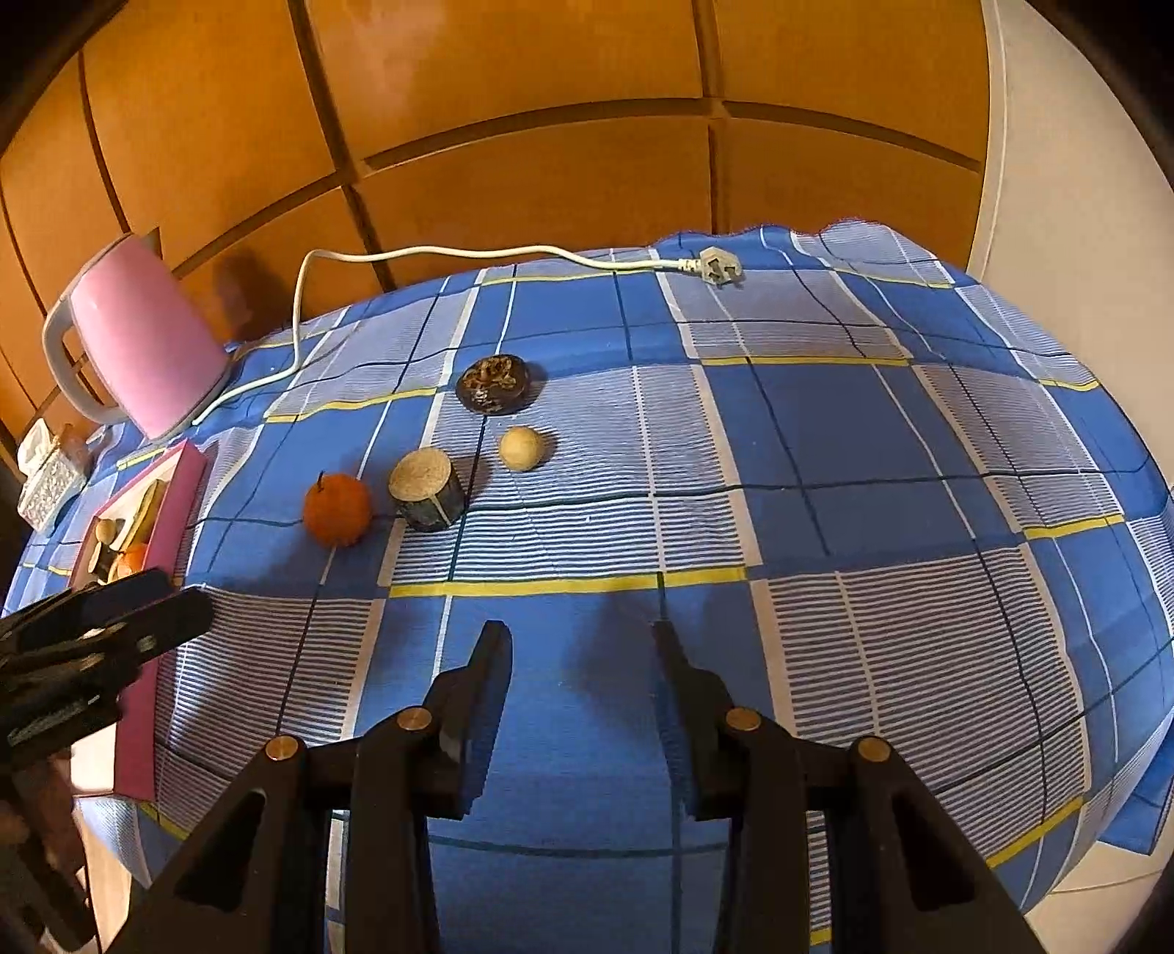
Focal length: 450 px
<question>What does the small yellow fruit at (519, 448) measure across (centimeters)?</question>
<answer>Approximately 2.3 centimeters.</answer>
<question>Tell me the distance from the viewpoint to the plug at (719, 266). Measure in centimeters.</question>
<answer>Approximately 32.8 centimeters.</answer>
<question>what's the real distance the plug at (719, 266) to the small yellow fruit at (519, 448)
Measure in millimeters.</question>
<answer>Approximately 252 millimeters.</answer>
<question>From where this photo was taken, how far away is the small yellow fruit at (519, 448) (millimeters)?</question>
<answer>Approximately 226 millimeters.</answer>
